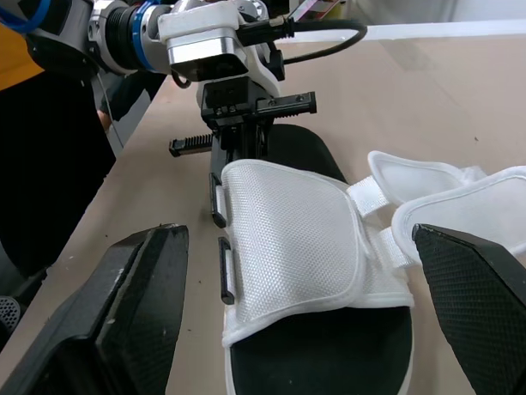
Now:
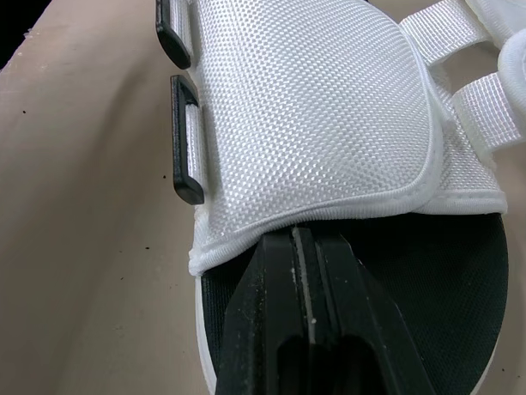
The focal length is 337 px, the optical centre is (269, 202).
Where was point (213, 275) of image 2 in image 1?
[237, 346]
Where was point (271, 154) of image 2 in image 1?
[269, 278]
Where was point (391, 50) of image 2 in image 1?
[340, 207]
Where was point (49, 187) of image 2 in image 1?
hidden
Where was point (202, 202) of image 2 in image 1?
[233, 303]
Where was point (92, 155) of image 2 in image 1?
hidden
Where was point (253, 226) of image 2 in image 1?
[260, 317]
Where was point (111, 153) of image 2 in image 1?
hidden
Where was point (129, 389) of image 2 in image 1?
out of view
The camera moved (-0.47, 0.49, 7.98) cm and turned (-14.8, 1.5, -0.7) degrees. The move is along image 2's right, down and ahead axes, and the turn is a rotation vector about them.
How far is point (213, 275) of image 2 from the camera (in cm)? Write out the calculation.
Same point in image 1: (237, 346)
Lens distortion: small
Without the rotation = (237, 346) rotated by (14.8, -1.5, 0.7) degrees = (229, 251)
Parallax in y = 251 - 275 = -24 px
Pixels from centre = 251 - 202 = 49 px
Depth = (focal length · move down - pixels from centre · move ahead) / parallax = (337 · 0.49 - 49 · 7.98) / (-24) = (165.13 - 391.02) / (-24) = -225.89 / (-24) = 9.4 cm
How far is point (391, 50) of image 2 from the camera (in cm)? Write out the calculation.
Same point in image 1: (340, 207)
Lens distortion: small
Without the rotation = (340, 207) rotated by (14.8, -1.5, 0.7) degrees = (333, 119)
Parallax in y = 119 - 50 = 69 px
Pixels from centre = 119 - 202 = -83 px
Depth = (focal length · move down - pixels from centre · move ahead) / parallax = (337 · 0.49 - (-83) · 7.98) / 69 = (165.13 - (-662.34)) / 69 = 827.47 / 69 = 12.0 cm
